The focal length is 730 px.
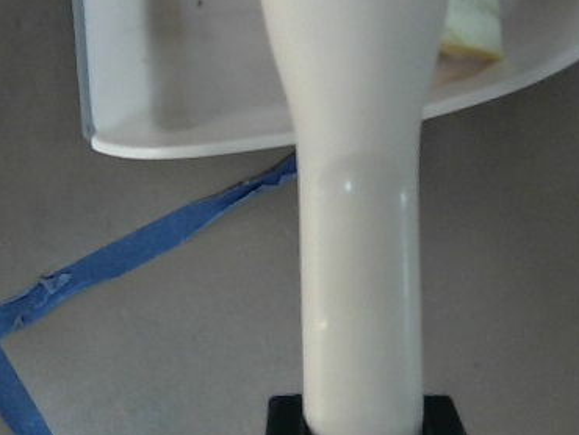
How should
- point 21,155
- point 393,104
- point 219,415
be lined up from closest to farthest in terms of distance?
point 393,104 → point 21,155 → point 219,415

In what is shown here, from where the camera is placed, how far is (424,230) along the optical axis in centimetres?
23.4

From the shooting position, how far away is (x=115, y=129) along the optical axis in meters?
0.21

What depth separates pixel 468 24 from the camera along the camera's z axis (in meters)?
0.19

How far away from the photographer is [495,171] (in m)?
0.23

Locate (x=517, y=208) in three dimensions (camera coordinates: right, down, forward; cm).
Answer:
(7.5, -0.3, 23.9)

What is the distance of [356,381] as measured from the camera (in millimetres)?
134

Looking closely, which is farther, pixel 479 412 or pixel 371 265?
pixel 479 412

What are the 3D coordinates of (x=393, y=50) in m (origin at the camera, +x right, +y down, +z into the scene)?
(0.019, -0.030, 0.128)

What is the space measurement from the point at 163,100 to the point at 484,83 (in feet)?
0.30

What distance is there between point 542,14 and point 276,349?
130 millimetres

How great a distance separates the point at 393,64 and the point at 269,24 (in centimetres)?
2.7

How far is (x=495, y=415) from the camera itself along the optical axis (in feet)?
0.81

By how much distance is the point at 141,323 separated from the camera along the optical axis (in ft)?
0.73

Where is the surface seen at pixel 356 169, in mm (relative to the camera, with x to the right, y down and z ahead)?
(12, -9, 132)

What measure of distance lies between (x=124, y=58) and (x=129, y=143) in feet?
0.08

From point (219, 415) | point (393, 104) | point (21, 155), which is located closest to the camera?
point (393, 104)

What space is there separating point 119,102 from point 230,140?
0.03 metres

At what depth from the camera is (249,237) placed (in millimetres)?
224

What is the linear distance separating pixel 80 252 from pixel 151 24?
70 millimetres

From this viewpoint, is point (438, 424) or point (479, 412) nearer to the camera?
point (438, 424)

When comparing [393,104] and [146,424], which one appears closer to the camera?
[393,104]

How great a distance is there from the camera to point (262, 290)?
227 mm
